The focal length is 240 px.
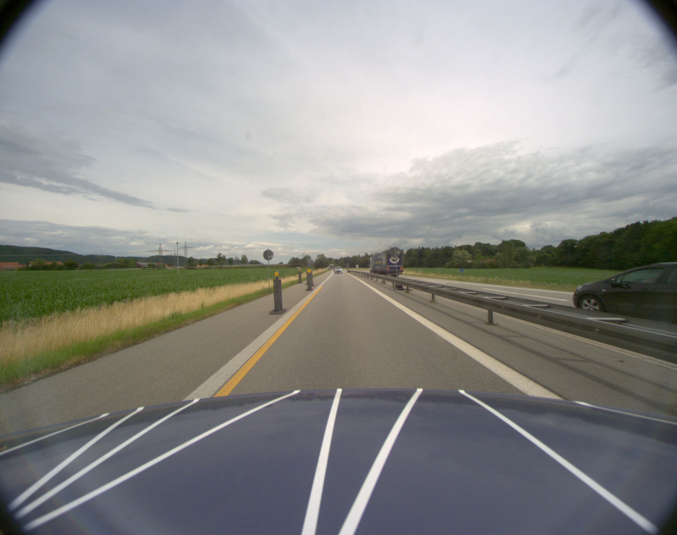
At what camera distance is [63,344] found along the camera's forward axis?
656 cm

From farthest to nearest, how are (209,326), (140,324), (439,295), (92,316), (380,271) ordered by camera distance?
1. (380,271)
2. (92,316)
3. (140,324)
4. (439,295)
5. (209,326)

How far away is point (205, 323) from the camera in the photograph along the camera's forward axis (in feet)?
25.0

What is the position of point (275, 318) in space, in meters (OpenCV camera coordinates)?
(-2.17, 1.62, 8.04)

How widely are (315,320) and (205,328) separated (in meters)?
3.24

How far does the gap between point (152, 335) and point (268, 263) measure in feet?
36.0

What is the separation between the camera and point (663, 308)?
19.0 feet

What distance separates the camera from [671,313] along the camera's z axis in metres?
5.51

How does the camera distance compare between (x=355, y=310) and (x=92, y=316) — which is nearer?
(x=355, y=310)

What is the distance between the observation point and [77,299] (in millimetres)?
20081

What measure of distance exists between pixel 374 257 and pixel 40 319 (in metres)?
40.2

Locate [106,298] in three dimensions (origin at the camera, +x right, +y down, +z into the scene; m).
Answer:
(-19.08, 2.36, 19.45)

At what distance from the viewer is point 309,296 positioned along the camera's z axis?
1384 cm

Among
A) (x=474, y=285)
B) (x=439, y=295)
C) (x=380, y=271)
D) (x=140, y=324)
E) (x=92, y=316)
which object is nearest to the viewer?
(x=439, y=295)

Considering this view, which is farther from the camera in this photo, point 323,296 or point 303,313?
point 323,296

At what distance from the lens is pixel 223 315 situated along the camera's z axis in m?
8.92

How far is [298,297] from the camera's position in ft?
45.1

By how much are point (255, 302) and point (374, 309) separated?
263 inches

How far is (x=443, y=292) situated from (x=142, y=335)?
29.5ft

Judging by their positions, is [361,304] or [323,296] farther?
[323,296]

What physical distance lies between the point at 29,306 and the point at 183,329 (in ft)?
67.0

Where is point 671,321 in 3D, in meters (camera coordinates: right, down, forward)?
(7.73, 1.19, 5.53)

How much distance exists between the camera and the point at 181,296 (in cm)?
2124
